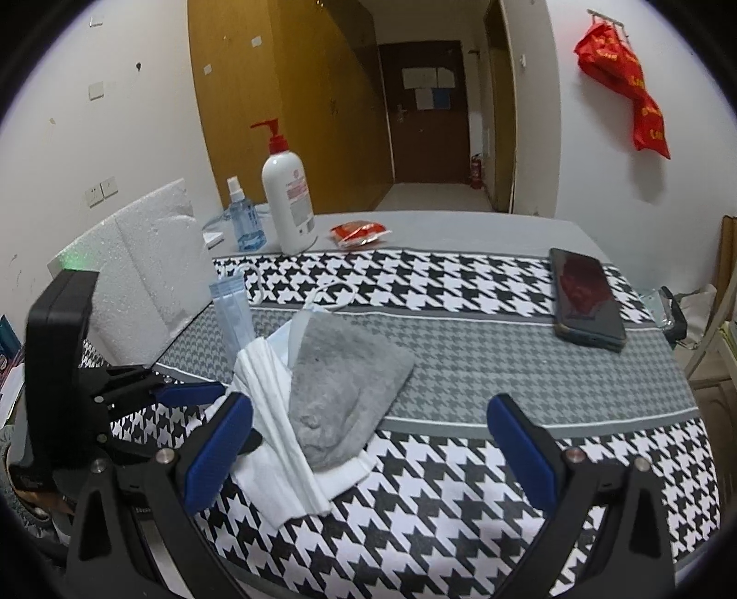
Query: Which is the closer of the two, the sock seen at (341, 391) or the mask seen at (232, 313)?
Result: The sock.
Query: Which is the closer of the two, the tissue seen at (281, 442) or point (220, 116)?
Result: The tissue seen at (281, 442).
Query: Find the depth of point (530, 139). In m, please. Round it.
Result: About 1.17 m.
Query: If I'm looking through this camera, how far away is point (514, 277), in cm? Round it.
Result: About 28 cm.
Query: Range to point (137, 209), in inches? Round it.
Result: About 8 in.
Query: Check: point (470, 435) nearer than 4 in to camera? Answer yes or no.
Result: No.
